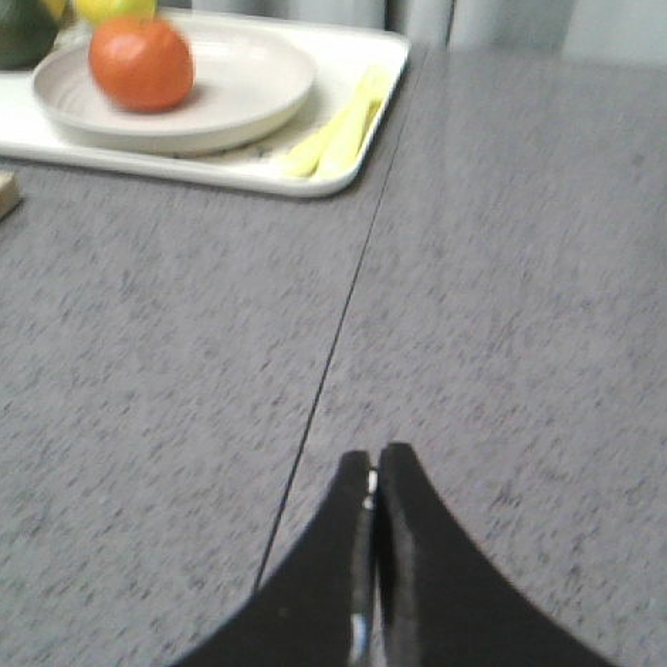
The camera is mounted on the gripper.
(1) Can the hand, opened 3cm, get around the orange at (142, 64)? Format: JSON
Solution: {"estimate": false}
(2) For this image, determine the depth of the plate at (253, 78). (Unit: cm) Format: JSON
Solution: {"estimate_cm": 58.5}
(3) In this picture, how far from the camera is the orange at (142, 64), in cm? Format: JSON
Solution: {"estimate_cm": 47.5}
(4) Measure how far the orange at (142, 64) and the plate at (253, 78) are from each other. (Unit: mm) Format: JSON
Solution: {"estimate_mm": 126}
